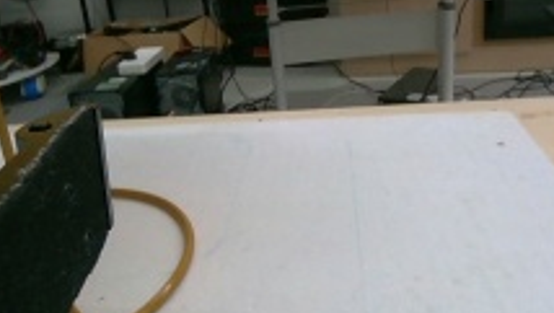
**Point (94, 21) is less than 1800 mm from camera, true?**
no

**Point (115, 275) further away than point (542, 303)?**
yes

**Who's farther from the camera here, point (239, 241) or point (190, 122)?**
Point (190, 122) is the farther one.

